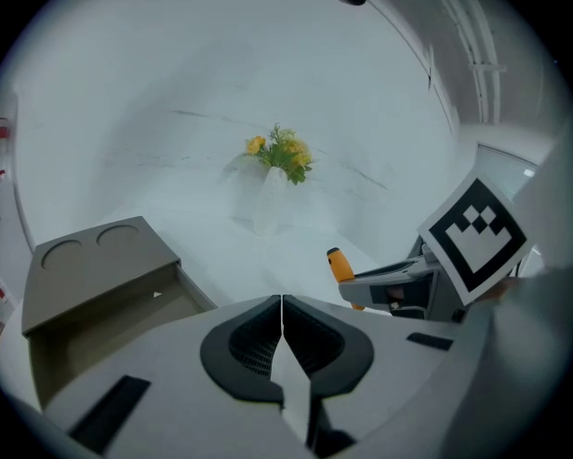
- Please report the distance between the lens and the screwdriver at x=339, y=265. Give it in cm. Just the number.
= 18.2
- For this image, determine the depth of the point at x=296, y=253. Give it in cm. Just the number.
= 42.8
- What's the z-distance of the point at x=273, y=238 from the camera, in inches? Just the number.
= 18.6
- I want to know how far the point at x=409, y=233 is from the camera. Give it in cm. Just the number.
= 109.9
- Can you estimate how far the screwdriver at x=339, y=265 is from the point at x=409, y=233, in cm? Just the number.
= 143.4
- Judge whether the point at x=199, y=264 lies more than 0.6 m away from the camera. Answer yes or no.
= No
